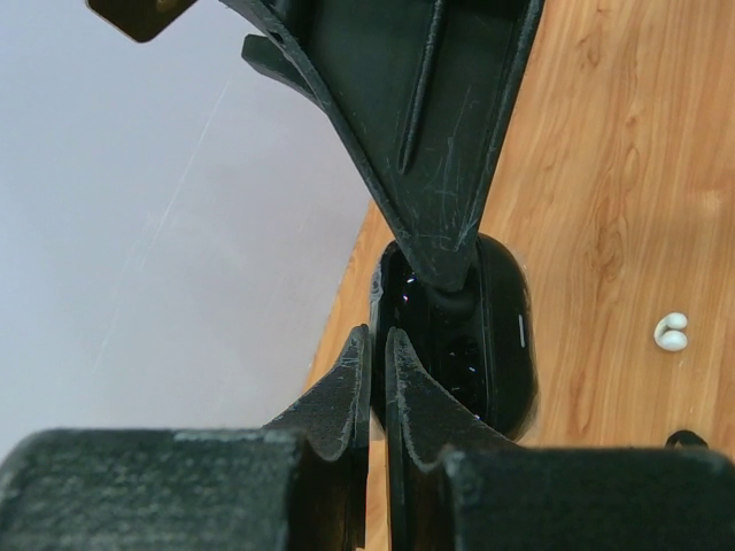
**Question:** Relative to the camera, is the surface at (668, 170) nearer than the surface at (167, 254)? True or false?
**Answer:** true

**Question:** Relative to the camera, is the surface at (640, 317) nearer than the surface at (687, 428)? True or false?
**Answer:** false

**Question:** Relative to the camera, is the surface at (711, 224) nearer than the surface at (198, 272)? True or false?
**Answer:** true

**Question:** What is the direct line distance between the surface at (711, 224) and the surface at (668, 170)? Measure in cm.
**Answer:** 6.4

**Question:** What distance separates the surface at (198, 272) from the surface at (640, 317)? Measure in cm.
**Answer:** 42.1

